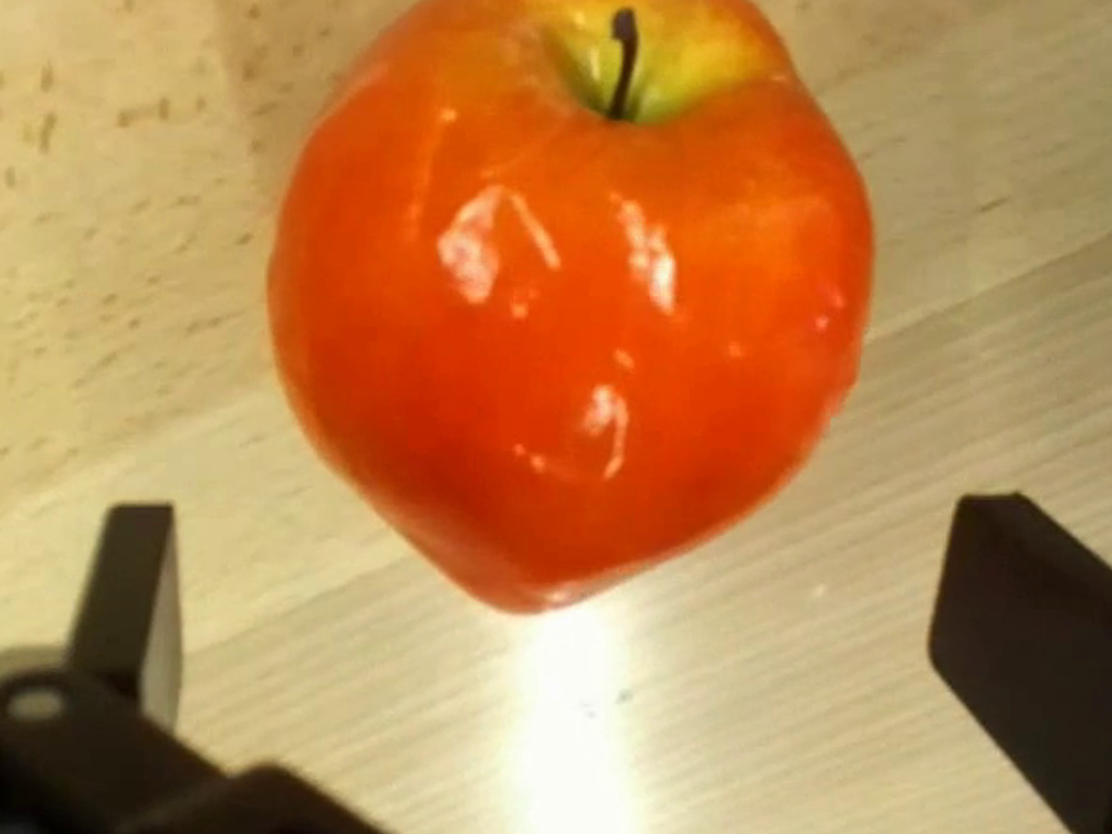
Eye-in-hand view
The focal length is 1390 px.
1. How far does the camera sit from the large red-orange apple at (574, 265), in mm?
161 mm
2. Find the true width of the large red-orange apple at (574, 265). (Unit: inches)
3.0 in
